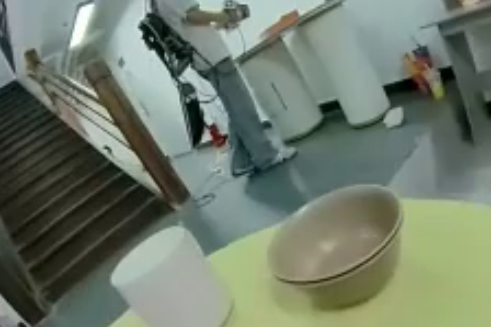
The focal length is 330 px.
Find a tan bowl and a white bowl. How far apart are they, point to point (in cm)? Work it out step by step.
Tan bowl: at (338, 240), depth ~ 30.7 cm
White bowl: at (172, 288), depth ~ 26.9 cm
Gap across the image ~ 15.1 cm
Depth gap = 30.7 - 26.9 = 3.8 cm
Distance = sqrt(gap across the image**2 + depth gap**2) = sqrt(15.1**2 + 3.8**2) = 15.6 cm
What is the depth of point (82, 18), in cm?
328.5
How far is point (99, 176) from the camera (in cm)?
284.2
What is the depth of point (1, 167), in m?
2.93
